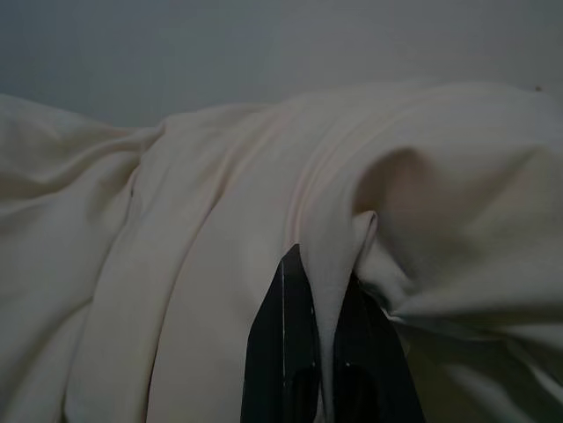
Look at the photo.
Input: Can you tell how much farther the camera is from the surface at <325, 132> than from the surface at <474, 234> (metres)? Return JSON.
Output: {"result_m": 0.102}
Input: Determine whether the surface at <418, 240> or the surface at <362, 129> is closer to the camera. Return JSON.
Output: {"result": "surface at <418, 240>"}
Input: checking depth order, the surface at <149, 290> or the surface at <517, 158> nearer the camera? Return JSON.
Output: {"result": "surface at <517, 158>"}
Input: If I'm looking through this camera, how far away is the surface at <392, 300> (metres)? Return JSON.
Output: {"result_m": 0.078}
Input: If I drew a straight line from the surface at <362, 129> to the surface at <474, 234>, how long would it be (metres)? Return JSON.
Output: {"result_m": 0.078}
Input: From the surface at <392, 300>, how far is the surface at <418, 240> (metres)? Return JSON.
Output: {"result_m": 0.014}
